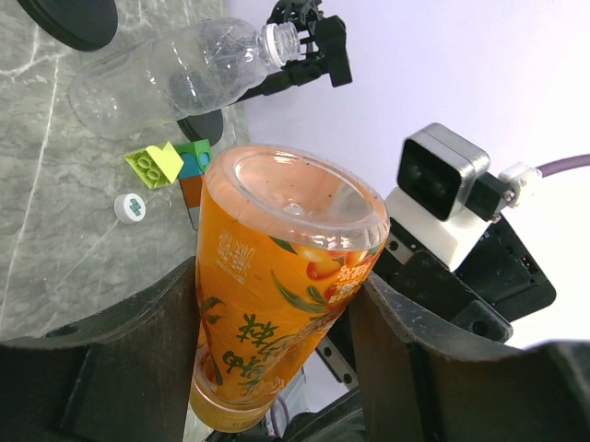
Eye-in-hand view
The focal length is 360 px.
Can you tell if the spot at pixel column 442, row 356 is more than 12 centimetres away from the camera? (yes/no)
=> No
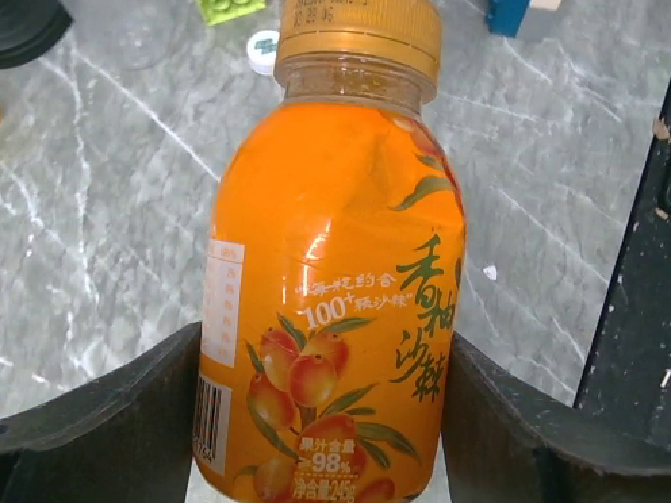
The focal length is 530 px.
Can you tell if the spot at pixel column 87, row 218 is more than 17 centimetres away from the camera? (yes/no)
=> Yes
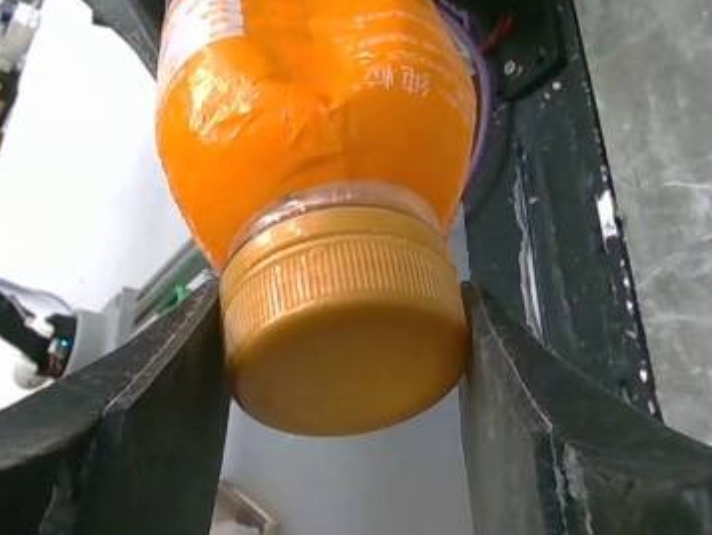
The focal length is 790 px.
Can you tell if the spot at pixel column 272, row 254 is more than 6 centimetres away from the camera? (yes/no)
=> Yes
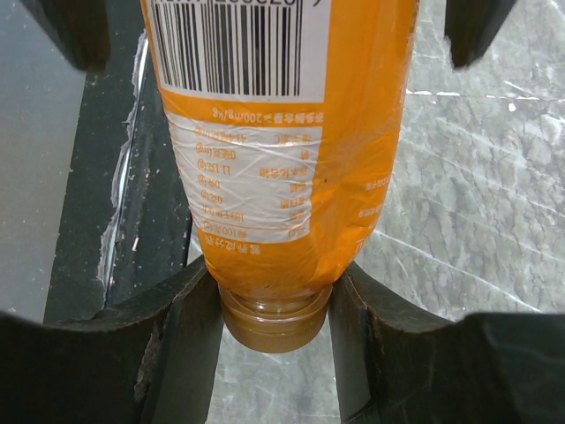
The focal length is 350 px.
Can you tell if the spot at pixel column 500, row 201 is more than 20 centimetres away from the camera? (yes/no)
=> Yes
